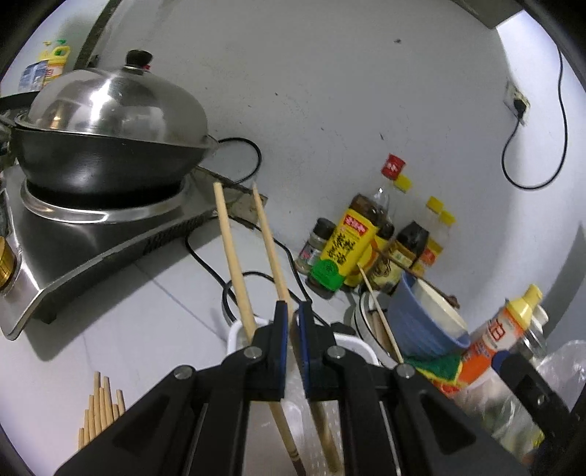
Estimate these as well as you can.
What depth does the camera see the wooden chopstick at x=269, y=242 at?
It's roughly 16.4 centimeters from the lens.
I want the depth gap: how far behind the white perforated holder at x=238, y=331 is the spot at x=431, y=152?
About 24.7 centimeters further away.
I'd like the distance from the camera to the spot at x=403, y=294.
Roughly 27.9 centimeters.
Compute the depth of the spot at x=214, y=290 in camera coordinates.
The camera is 28.8 centimeters from the spot at x=214, y=290.
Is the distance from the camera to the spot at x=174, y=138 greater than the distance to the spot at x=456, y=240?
Nope.
